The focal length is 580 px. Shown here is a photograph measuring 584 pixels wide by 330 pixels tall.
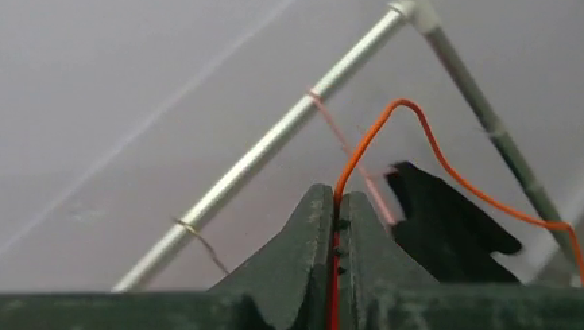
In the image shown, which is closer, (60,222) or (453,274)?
(453,274)

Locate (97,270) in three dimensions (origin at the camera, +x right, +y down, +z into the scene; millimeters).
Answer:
(-218, 118, 689)

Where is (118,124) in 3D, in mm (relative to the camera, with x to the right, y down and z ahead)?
(-195, -47, 676)

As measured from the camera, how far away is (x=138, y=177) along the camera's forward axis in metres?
0.693

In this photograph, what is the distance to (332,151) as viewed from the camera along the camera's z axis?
0.771 metres

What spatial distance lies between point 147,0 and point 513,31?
0.550 m

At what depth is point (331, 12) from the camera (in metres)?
0.756

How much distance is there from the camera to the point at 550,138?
0.932m

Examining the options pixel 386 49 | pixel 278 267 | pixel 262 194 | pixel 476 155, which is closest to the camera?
pixel 278 267

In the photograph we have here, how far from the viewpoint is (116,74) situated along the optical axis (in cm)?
66.8

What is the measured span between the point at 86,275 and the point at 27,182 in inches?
4.84

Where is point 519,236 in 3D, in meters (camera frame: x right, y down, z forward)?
(0.372, 0.116, 0.928)

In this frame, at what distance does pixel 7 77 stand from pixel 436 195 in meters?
0.505

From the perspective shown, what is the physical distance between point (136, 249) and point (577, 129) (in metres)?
0.730

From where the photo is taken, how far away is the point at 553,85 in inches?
36.24

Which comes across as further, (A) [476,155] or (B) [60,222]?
(A) [476,155]

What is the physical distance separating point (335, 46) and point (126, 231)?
1.137 ft

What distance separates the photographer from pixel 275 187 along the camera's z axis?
0.748 meters

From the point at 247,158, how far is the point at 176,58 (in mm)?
240

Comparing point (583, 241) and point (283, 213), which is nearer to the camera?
point (283, 213)

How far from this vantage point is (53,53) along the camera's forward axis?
641mm

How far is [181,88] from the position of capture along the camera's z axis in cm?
69.7

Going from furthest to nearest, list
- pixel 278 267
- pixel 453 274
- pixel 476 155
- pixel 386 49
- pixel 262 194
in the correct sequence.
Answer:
pixel 476 155 > pixel 386 49 > pixel 262 194 > pixel 453 274 > pixel 278 267
